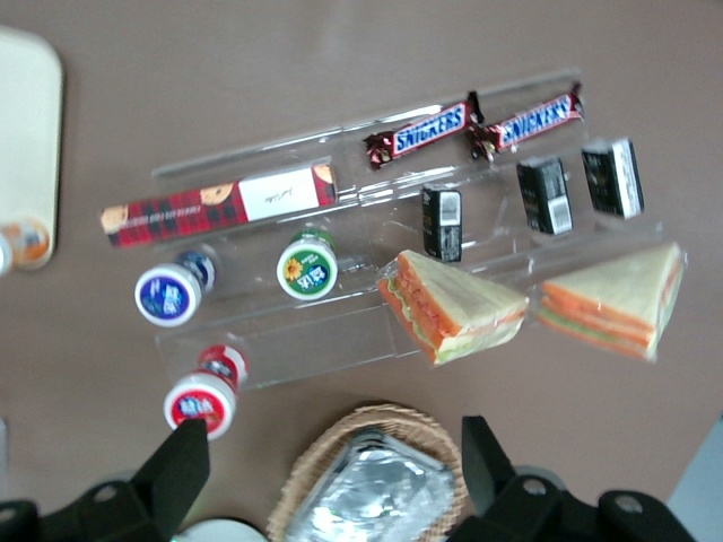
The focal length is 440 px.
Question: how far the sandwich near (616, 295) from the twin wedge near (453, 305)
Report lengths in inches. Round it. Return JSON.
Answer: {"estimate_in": 6}

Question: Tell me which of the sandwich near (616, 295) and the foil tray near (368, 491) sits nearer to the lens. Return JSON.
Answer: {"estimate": "sandwich"}

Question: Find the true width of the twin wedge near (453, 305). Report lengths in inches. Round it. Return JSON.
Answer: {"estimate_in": 5}

